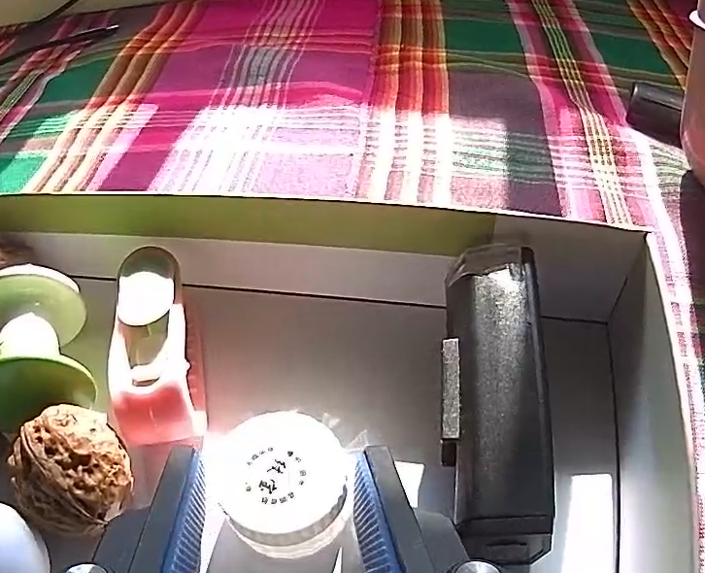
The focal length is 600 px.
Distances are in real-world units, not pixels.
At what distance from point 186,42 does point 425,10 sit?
124mm

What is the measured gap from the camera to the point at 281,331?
0.513 feet

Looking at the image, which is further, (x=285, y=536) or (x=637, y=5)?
(x=637, y=5)

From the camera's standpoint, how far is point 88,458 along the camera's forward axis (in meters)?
0.113

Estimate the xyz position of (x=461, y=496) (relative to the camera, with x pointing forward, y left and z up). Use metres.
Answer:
(0.103, -0.021, -0.038)

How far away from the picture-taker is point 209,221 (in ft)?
0.486

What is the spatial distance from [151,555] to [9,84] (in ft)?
0.965

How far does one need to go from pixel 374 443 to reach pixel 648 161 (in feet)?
0.480

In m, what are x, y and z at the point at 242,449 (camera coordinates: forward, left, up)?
(0.116, 0.022, -0.033)

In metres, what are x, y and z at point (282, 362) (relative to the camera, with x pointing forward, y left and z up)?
(0.151, 0.018, -0.019)

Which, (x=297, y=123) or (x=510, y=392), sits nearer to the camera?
(x=510, y=392)

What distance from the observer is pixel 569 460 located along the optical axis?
0.129m

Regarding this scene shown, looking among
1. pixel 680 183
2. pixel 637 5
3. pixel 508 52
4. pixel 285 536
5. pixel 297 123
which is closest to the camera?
pixel 285 536

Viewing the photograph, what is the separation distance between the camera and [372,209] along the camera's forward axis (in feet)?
0.454

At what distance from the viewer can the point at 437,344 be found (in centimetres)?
15.1

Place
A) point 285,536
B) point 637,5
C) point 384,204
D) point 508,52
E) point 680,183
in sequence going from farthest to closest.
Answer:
point 637,5, point 508,52, point 680,183, point 384,204, point 285,536

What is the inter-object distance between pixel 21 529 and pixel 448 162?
170 millimetres

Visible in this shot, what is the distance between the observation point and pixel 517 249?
135mm

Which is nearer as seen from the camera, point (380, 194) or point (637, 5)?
point (380, 194)

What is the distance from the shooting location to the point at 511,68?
0.244 meters

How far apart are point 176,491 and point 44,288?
70 mm

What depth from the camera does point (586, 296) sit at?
146 mm

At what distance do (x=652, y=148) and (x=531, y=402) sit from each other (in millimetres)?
142
